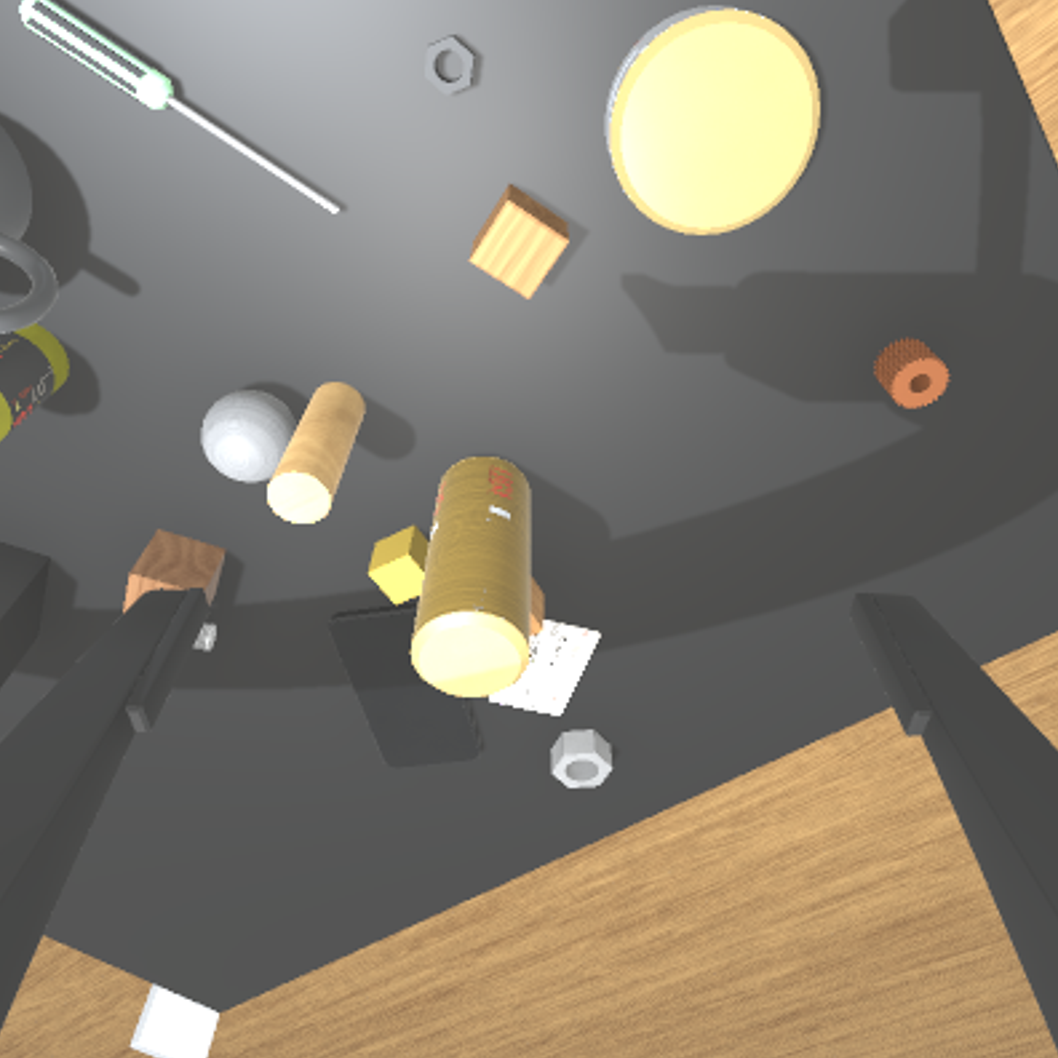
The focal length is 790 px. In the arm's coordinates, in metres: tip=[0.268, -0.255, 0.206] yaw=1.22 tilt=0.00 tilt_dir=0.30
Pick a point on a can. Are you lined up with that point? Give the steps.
Can: pixel (712, 118)
Going straight down, the gripper lands at: (532, 181)
Gap right in the picture ~ 0.072 m
Gap up in the picture ~ 0.033 m
Picture right, in the arm's axes = (cos(yaw), sin(yaw)) = (cos(1.22), sin(1.22)) = (0.344, 0.939)
Picture up, in the arm's axes = (-sin(yaw), cos(yaw)) = (-0.939, 0.344)
Move = gap right * picture right + gap up * picture up = 0.072 * (0.344, 0.939) + 0.033 * (-0.939, 0.344) = (-0.006, 0.079) m
New position = tip + move = (0.268, -0.255) + (-0.006, 0.079) = (0.262, -0.176) m
Distance to move = sqrt((-0.006)**2 + 0.079**2) = 0.079 m
Lined up (within 0.02 m)? 0.079 >= 0.02, so no
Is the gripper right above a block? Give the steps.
Block: pixel (519, 241)
Going straight down, the gripper lands at: (532, 181)
Gap right in the picture ~ -0.006 m
Gap up in the picture ~ -0.018 m
Picture right, in the arm's axes = (cos(yaw), sin(yaw)) = (cos(1.22), sin(1.22)) = (0.344, 0.939)
Picture up, in the arm's axes = (-sin(yaw), cos(yaw)) = (-0.939, 0.344)
Move = gap right * picture right + gap up * picture up = -0.006 * (0.344, 0.939) + (-0.018) * (-0.939, 0.344) = (0.015, -0.012) m
New position = tip + move = (0.268, -0.255) + (0.015, -0.012) = (0.283, -0.267) m
Distance to move = sqrt(0.015**2 + (-0.012)**2) = 0.019 m
Lined up (within 0.02 m)? 0.019 < 0.02, so yes
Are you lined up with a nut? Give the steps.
Nut: pixel (434, 68)
Going straight down, the gripper lands at: (532, 181)
Gap right in the picture ~ -0.042 m
Gap up in the picture ~ 0.047 m
Picture right, in the arm's axes = (cos(yaw), sin(yaw)) = (cos(1.22), sin(1.22)) = (0.344, 0.939)
Picture up, in the arm's axes = (-sin(yaw), cos(yaw)) = (-0.939, 0.344)
Move = gap right * picture right + gap up * picture up = -0.042 * (0.344, 0.939) + 0.047 * (-0.939, 0.344) = (-0.059, -0.023) m
New position = tip + move = (0.268, -0.255) + (-0.059, -0.023) = (0.209, -0.278) m
Distance to move = sqrt((-0.059)**2 + (-0.023)**2) = 0.063 m
Lined up (within 0.02 m)? 0.063 >= 0.02, so no
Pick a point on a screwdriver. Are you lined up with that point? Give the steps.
Screwdriver: pixel (126, 70)
Going straight down, the gripper lands at: (532, 181)
Gap right in the picture ~ -0.168 m
Gap up in the picture ~ 0.045 m
Picture right, in the arm's axes = (cos(yaw), sin(yaw)) = (cos(1.22), sin(1.22)) = (0.344, 0.939)
Picture up, in the arm's axes = (-sin(yaw), cos(yaw)) = (-0.939, 0.344)
Move = gap right * picture right + gap up * picture up = -0.168 * (0.344, 0.939) + 0.045 * (-0.939, 0.344) = (-0.100, -0.142) m
New position = tip + move = (0.268, -0.255) + (-0.100, -0.142) = (0.168, -0.397) m
Distance to move = sqrt((-0.100)**2 + (-0.142)**2) = 0.174 m
Lined up (within 0.02 m)? 0.174 >= 0.02, so no
